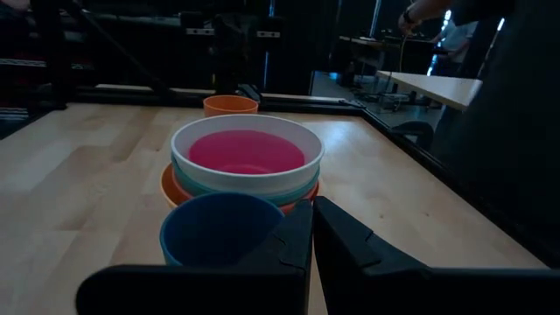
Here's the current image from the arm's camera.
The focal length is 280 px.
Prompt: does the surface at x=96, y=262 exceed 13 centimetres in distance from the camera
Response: yep

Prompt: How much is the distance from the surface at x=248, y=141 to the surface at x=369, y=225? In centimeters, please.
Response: They're about 18.8 centimetres apart.

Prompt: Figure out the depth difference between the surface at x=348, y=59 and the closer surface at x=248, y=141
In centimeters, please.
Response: About 485.0 centimetres.

